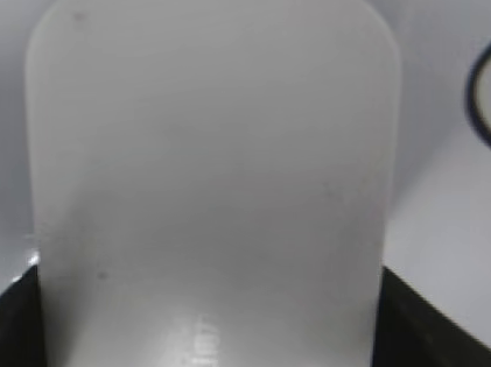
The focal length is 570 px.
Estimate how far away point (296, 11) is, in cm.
9.0
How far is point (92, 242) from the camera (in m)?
0.098
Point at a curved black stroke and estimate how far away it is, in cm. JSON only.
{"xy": [474, 97], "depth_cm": 14.0}
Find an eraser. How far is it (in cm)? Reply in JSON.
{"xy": [209, 190], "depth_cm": 9.6}
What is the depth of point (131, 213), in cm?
9.7
